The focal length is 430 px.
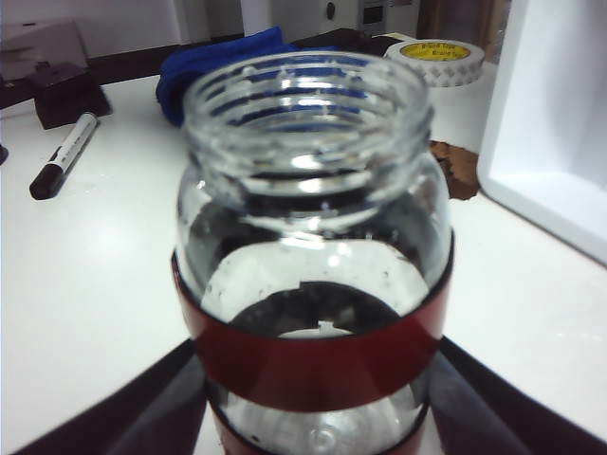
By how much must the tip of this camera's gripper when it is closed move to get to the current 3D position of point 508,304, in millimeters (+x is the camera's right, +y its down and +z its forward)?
(114, 4, 132)

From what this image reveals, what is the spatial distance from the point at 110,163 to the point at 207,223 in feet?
1.112

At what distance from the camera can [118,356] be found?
0.696 ft

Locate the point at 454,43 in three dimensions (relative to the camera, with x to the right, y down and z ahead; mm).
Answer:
(187, -236, 556)

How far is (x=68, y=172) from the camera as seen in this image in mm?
367

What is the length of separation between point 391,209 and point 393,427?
0.146 ft

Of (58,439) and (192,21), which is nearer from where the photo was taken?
(58,439)

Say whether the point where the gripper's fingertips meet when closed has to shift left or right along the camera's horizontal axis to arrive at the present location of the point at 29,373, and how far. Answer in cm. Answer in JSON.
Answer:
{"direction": "left", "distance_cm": 12.4}

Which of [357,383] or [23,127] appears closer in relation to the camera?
[357,383]

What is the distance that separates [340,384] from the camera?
0.245ft

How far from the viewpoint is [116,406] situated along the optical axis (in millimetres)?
73

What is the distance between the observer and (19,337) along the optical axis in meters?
0.224

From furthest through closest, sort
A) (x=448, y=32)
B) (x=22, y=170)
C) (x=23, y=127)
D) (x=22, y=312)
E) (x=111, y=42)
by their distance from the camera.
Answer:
(x=111, y=42) > (x=448, y=32) > (x=23, y=127) > (x=22, y=170) > (x=22, y=312)

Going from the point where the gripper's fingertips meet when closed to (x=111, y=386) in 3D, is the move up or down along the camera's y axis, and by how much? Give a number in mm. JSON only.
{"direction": "down", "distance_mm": 36}

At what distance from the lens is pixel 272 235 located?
0.074m

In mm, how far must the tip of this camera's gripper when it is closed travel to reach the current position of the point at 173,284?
171

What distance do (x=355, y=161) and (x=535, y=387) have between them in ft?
0.554

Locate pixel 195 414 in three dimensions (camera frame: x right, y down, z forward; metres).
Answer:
(-0.024, 0.040, 0.092)

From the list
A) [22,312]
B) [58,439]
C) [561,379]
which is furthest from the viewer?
[22,312]

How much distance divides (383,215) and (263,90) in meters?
0.038

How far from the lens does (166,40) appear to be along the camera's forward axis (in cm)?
341.3

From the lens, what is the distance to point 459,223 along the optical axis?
28.8 cm

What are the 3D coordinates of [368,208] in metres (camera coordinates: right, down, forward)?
(0.010, -0.003, 0.073)

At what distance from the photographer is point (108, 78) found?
2973 mm

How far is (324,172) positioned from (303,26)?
1784 millimetres

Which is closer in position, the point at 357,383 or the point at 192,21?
the point at 357,383

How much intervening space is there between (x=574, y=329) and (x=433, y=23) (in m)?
1.797
